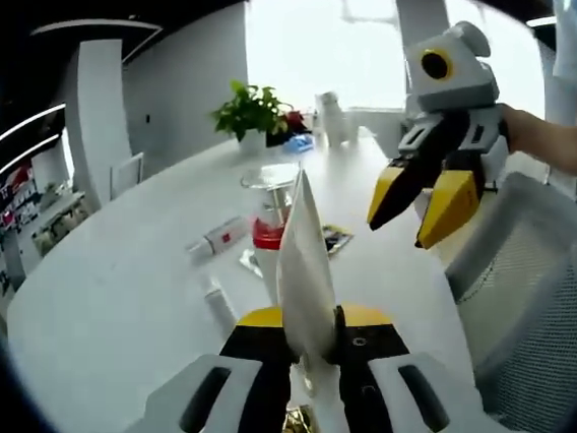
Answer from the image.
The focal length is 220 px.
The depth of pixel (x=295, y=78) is 78.2in.
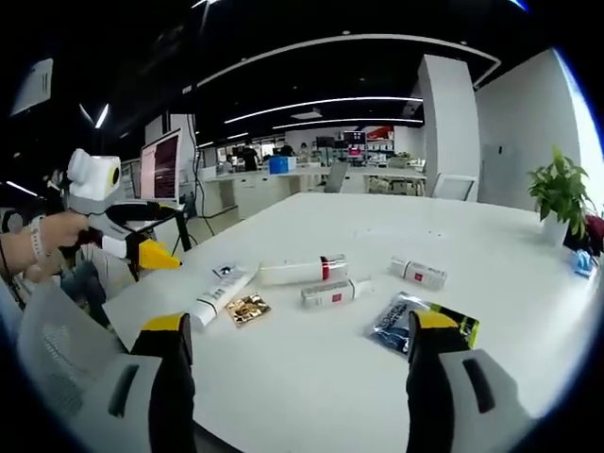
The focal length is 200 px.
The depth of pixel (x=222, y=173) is 150.1in.
